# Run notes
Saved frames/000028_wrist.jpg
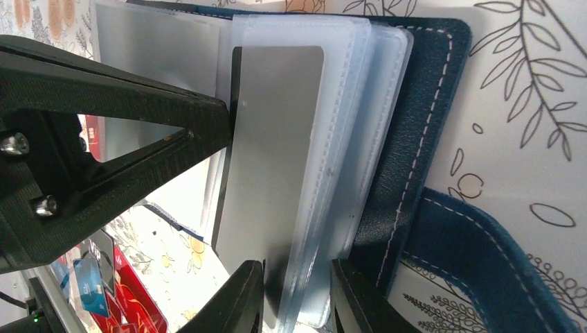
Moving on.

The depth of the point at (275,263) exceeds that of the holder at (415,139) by 2.2cm.
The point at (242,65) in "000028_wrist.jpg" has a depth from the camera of 10.4cm.
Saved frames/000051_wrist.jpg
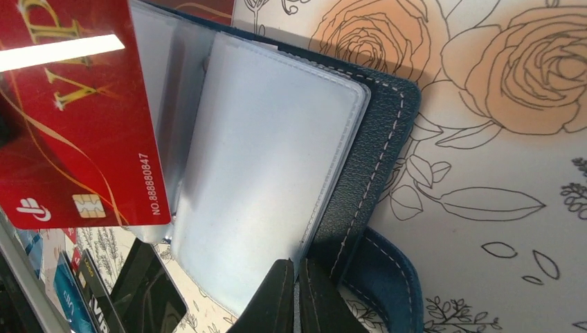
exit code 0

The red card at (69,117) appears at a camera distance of 8.7cm.
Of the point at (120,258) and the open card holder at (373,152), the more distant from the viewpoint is the point at (120,258).
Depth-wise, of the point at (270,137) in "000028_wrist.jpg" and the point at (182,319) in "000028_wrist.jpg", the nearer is the point at (270,137) in "000028_wrist.jpg".
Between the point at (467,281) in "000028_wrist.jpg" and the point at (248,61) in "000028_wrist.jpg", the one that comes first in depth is the point at (467,281) in "000028_wrist.jpg".
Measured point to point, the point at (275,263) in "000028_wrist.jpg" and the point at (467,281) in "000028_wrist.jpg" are 5.7cm apart.
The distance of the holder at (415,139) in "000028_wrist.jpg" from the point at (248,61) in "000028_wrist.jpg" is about 6.0cm.
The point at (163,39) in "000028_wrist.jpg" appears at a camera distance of 12.6cm.
